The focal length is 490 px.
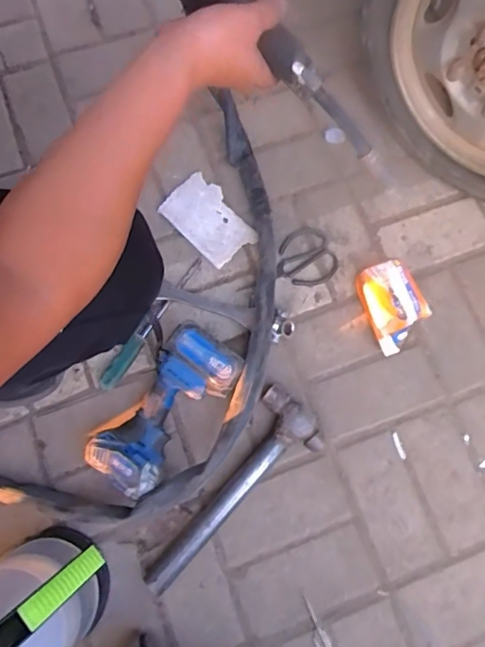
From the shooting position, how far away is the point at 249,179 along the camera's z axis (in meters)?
0.789

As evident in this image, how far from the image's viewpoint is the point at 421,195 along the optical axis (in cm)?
83.0

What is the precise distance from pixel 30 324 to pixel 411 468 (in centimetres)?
60.5

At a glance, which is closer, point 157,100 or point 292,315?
point 157,100

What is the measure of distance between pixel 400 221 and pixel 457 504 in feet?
1.452

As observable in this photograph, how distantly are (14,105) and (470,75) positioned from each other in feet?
2.404

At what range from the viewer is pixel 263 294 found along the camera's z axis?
2.396ft

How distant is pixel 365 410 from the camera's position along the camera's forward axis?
29.27 inches

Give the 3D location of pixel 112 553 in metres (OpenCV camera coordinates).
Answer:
(-0.181, 0.319, 0.695)

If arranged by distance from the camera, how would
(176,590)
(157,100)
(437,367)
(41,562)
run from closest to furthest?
(157,100) → (41,562) → (176,590) → (437,367)

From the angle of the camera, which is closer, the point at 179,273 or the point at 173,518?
the point at 173,518

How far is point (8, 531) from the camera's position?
2.278 feet

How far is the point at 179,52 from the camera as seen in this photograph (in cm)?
36.9

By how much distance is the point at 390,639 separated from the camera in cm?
68.8

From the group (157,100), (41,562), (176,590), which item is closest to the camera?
(157,100)

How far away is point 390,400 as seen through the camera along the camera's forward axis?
0.745 meters

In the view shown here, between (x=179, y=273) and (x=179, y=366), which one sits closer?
(x=179, y=366)

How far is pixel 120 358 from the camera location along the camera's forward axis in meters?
0.724

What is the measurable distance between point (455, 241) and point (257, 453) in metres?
0.468

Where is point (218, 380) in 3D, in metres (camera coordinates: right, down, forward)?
(-0.033, 0.078, 0.677)

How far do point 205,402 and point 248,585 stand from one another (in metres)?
0.255

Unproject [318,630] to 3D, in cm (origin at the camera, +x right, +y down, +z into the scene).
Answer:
(10.1, 41.0, 67.3)

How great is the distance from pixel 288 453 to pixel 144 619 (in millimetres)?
290
